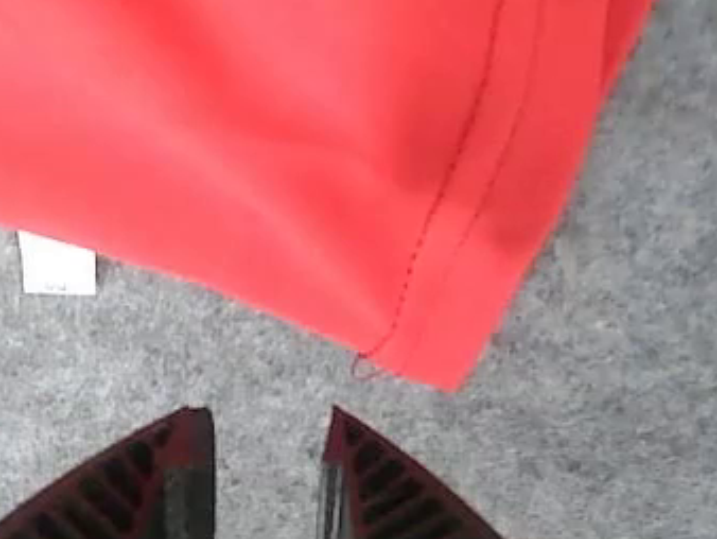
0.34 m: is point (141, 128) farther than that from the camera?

No.

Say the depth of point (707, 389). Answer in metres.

0.201

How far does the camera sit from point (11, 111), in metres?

0.168

